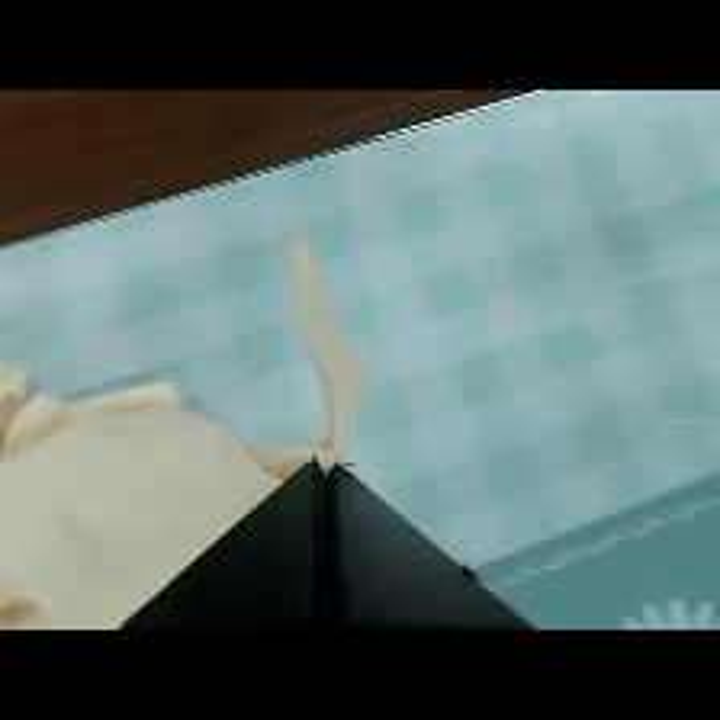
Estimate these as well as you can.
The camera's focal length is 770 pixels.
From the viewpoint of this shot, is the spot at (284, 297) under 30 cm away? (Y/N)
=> N
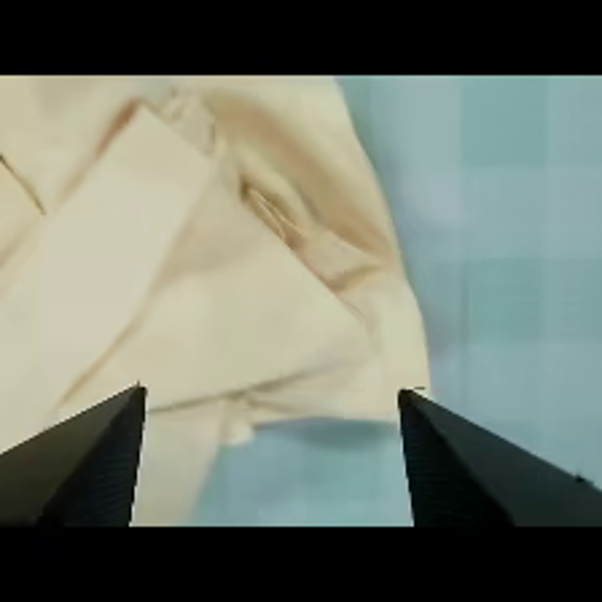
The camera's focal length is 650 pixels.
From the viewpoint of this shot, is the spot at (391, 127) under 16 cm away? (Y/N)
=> N
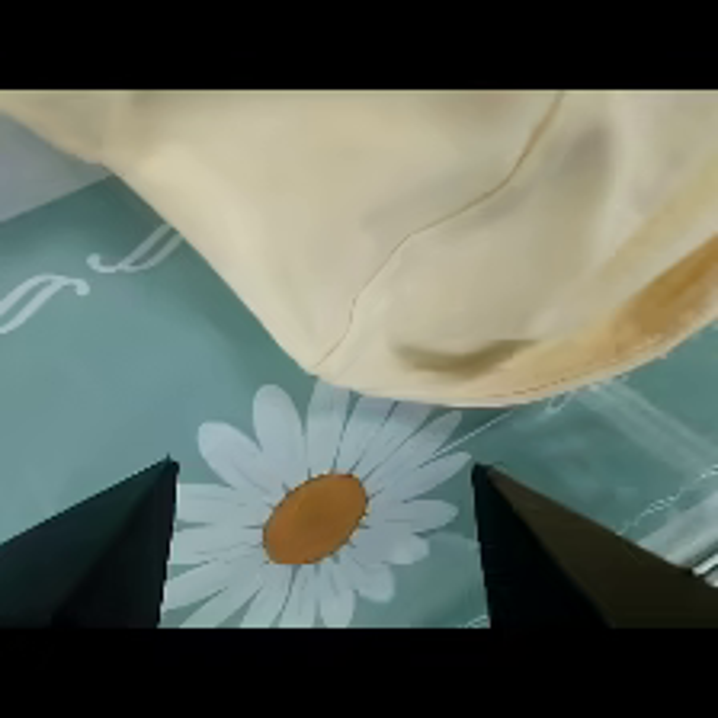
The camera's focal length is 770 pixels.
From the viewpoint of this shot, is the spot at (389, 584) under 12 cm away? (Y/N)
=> N
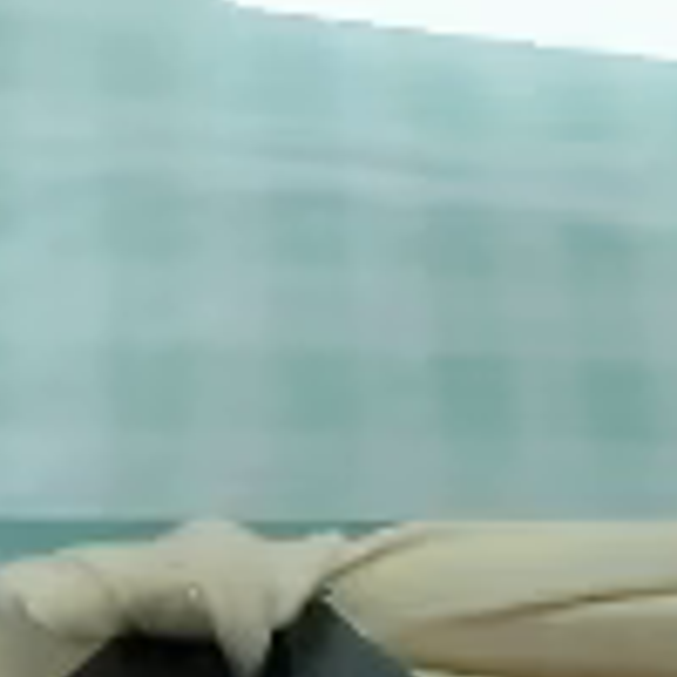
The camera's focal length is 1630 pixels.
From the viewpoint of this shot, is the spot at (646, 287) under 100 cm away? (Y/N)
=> Y
